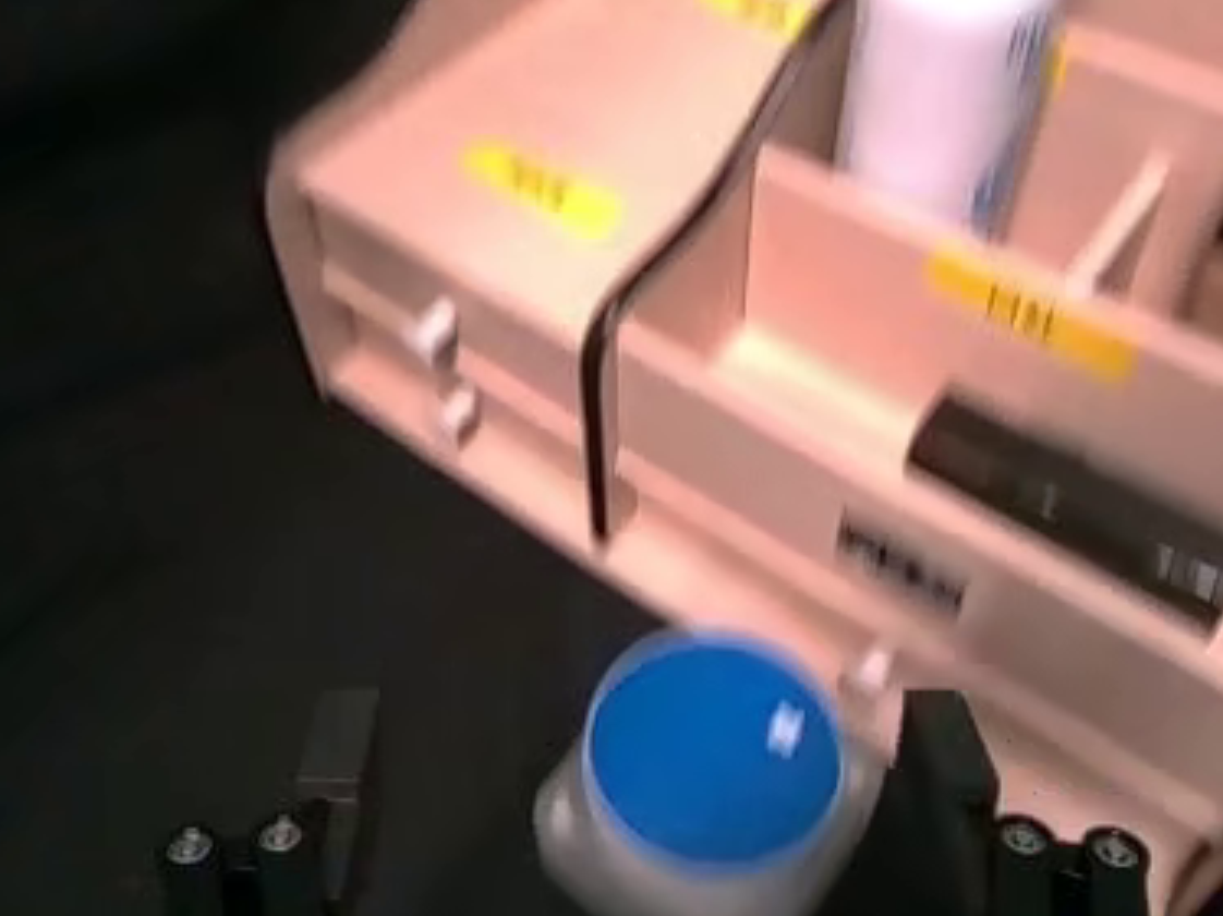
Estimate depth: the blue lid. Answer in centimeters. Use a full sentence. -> The range from the camera to the blue lid is 26.3 cm.
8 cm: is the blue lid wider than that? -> No.
